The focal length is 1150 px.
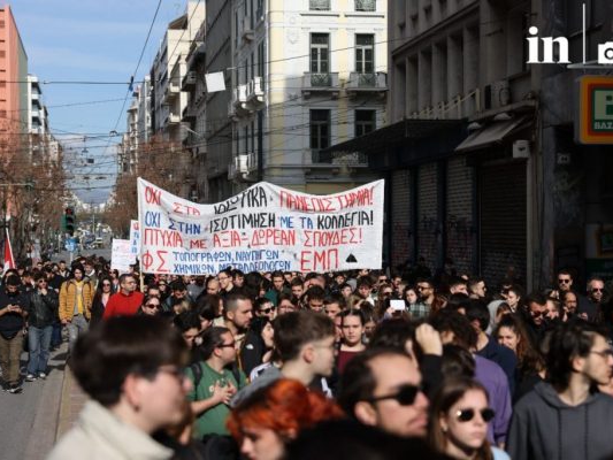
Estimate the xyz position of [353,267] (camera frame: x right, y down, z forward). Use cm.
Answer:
(62, 49, 1509)

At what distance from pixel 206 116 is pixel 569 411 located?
235 ft

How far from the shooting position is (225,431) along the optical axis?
645cm

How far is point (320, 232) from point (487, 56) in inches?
441

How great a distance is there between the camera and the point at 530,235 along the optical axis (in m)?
22.5

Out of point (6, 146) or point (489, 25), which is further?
point (6, 146)

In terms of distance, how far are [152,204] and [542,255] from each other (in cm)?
909

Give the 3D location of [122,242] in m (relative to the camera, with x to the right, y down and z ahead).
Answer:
(-4.05, 0.27, 25.40)

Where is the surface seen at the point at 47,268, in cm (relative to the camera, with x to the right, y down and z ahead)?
(-639, 95, 2845)

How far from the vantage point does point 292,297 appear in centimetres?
1341

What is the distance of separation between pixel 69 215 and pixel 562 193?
79.1 feet

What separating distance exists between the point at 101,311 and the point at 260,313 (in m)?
5.75

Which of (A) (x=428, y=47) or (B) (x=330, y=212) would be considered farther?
(A) (x=428, y=47)

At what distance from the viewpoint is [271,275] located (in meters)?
18.6

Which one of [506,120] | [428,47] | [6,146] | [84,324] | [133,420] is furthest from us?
[6,146]

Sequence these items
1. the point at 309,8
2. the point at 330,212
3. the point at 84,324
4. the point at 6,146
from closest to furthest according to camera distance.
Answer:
the point at 330,212 → the point at 84,324 → the point at 309,8 → the point at 6,146

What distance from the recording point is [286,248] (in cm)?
1535

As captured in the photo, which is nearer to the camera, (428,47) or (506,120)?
(506,120)

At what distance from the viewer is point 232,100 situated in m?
59.4

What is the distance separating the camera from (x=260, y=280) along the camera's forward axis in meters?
17.0

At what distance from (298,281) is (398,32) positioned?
19880 mm

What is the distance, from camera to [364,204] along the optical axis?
51.0ft

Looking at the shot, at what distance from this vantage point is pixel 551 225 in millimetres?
21299
